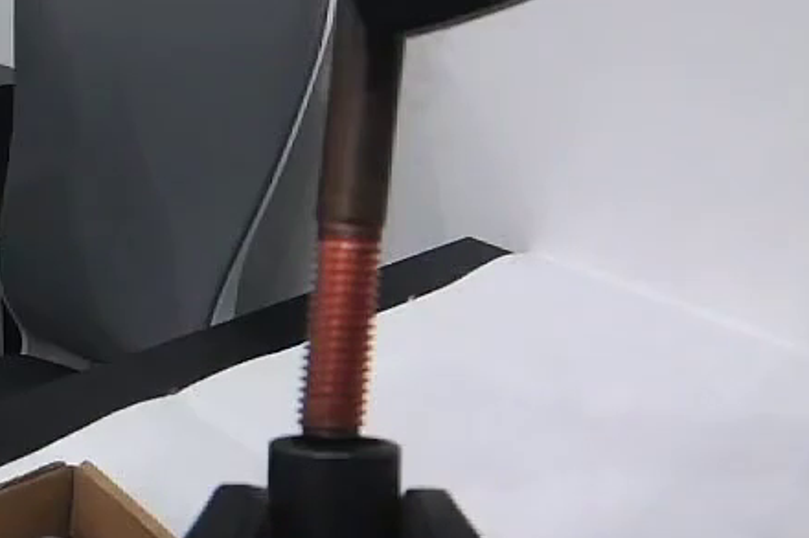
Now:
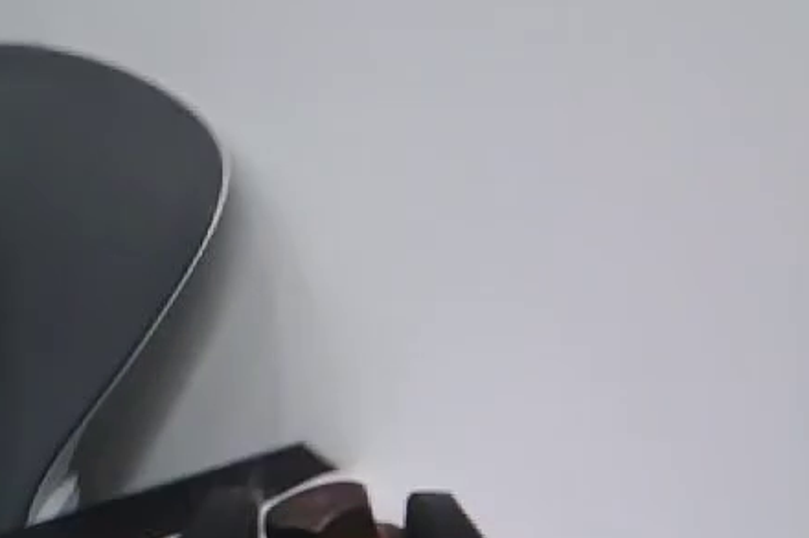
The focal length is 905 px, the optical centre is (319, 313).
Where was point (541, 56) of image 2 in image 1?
out of view
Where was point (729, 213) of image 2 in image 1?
out of view
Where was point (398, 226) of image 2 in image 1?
out of view
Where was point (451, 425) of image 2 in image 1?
[629, 165]
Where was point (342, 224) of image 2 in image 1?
out of view
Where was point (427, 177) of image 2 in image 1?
out of view
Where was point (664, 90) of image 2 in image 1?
out of view
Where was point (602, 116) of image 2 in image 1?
out of view
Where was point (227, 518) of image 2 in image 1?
on the gripper
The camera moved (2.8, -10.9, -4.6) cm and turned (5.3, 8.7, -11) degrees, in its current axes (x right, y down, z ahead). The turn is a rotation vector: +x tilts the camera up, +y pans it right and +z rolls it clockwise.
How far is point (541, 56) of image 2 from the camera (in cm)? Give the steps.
Match in image 1: out of view, so can't triangulate
Depth ~ 71.6 cm
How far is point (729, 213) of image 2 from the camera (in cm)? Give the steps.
Match in image 1: out of view, so can't triangulate
Depth ~ 64.1 cm
